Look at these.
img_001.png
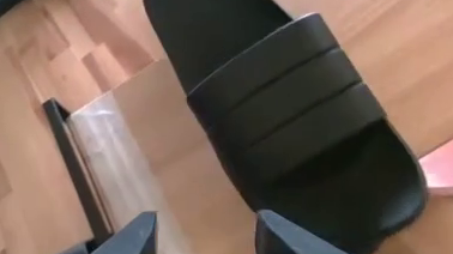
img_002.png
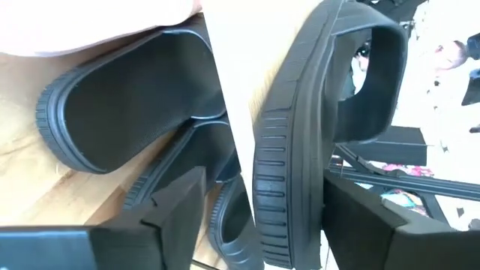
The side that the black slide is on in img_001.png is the right.
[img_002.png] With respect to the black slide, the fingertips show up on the right side of the frame.
